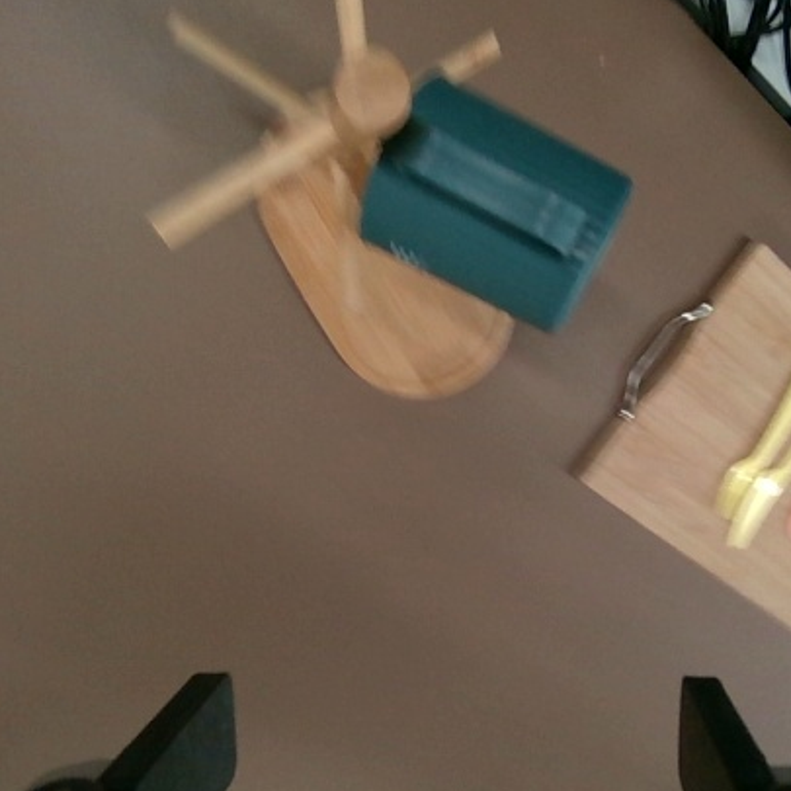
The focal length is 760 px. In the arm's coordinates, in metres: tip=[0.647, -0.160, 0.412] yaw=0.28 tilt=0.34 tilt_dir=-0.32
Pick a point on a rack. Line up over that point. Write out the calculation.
Rack: pixel (397, 333)
Where the gripper would land: (326, 372)
Offset right in the image ≈ 0.051 m
Offset up in the image ≈ 0.027 m
Image right, in the arm's axes = (cos(yaw), sin(yaw)) = (cos(0.28), sin(0.28)) = (0.961, 0.276)
Image up, in the arm's axes = (-sin(yaw), cos(yaw)) = (-0.276, 0.961)
Move = offset right · image right + offset up · image up = 0.051 · (0.961, 0.276) + 0.027 · (-0.276, 0.961) = (0.042, 0.040) m
New position = tip + move = (0.647, -0.160) + (0.042, 0.040) = (0.689, -0.120) m
Length of the move = √(0.042² + 0.040²) = 0.058 m
Already lined up (within 0.02 m)? 0.058 ≥ 0.02, so no
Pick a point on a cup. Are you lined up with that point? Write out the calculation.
Cup: pixel (495, 206)
Where the gripper would land: (326, 372)
Offset right in the image ≈ 0.057 m
Offset up in the image ≈ 0.110 m
Image right, in the arm's axes = (cos(yaw), sin(yaw)) = (cos(0.28), sin(0.28)) = (0.961, 0.276)
Image up, in the arm's axes = (-sin(yaw), cos(yaw)) = (-0.276, 0.961)
Move = offset right · image right + offset up · image up = 0.057 · (0.961, 0.276) + 0.110 · (-0.276, 0.961) = (0.024, 0.121) m
New position = tip + move = (0.647, -0.160) + (0.024, 0.121) = (0.671, -0.039) m
Length of the move = √(0.024² + 0.121²) = 0.123 m
Lined up (within 0.02 m)? 0.123 ≥ 0.02, so no
